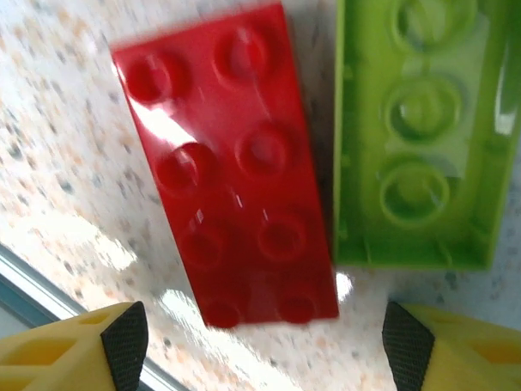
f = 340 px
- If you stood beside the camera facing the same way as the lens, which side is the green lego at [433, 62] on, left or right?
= right
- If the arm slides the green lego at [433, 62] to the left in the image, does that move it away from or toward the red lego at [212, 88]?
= toward
